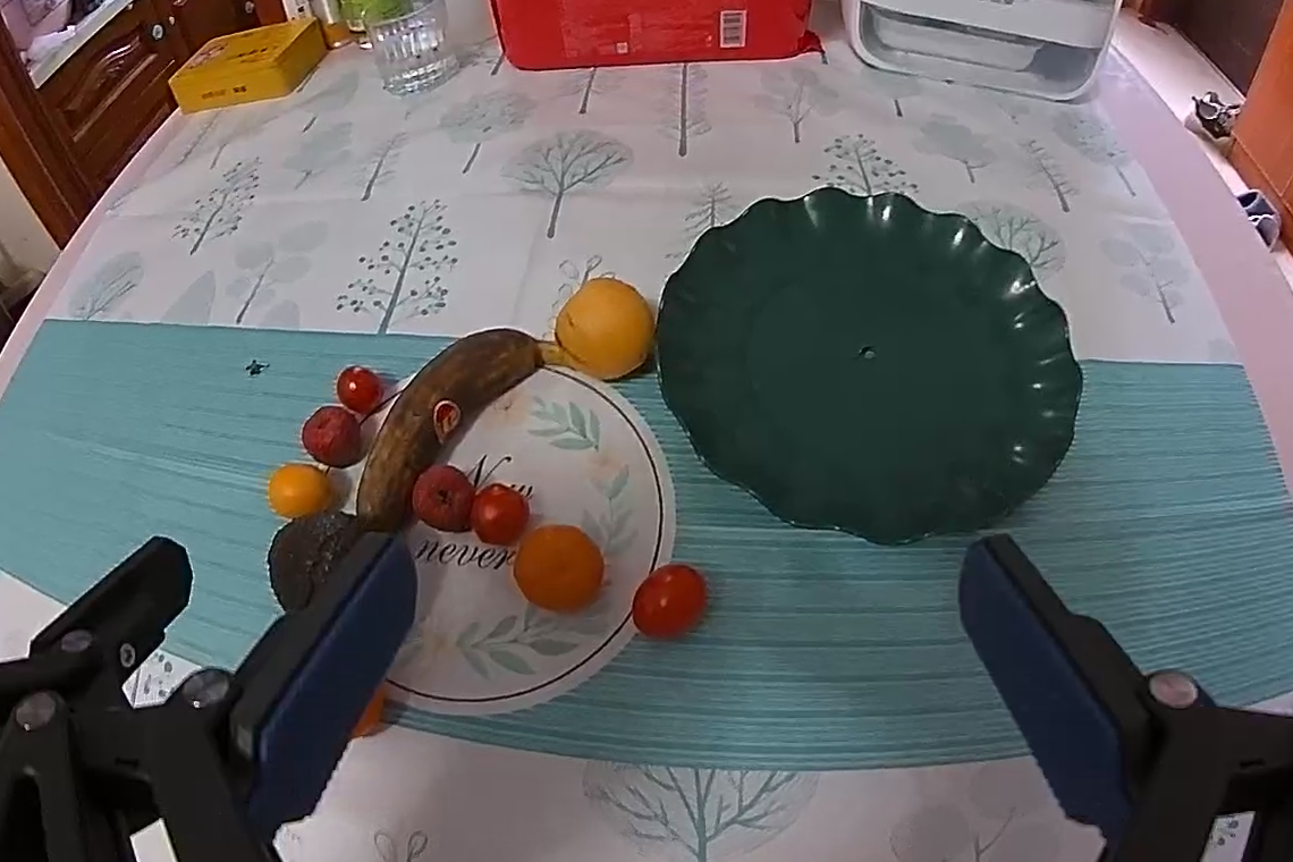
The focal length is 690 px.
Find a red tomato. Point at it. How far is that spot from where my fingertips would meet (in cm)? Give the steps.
Where the fingertips would meet: at (693, 534), depth ≈ 12.9 cm
Red tomato: at (669, 605), depth ≈ 28.2 cm
Ahead = object depth − fingertip depth = 28.2 − 12.9 = 15.3 cm
Right of the fingertips ≈ -0.9 cm
Down from the fingertips ≈ 7.5 cm
Distance = √(ahead² + right² + down²) = √(15.3² + (-0.9)² + 7.5²) = 17.1 cm
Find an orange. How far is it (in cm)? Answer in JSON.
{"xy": [556, 558], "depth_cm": 28.9}
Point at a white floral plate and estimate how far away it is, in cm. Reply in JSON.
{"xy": [480, 651], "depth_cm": 29.2}
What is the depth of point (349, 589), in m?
0.09
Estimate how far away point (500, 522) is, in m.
0.31
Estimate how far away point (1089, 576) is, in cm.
30.1
